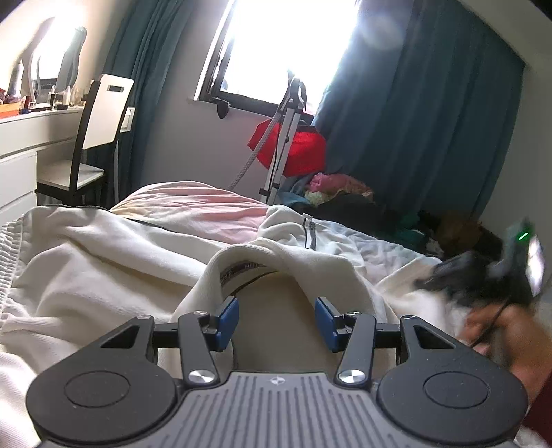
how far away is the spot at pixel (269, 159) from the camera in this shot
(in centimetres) 129.5 centimetres.
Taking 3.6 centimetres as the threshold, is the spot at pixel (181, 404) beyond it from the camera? Yes.
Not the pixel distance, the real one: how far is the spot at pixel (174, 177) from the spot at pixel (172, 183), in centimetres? 128.7 centimetres.
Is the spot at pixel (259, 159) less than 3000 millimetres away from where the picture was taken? Yes.
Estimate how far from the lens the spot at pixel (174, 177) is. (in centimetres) 170.7 centimetres.
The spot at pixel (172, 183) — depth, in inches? 22.1 inches.
